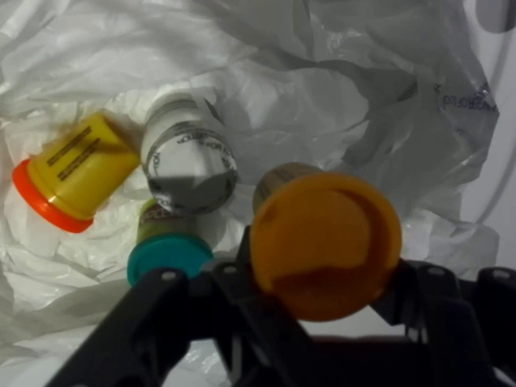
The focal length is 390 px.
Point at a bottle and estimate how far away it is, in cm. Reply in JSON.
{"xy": [327, 233], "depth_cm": 13.0}
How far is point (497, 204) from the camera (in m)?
0.334
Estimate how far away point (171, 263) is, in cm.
22.4
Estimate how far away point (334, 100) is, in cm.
25.5
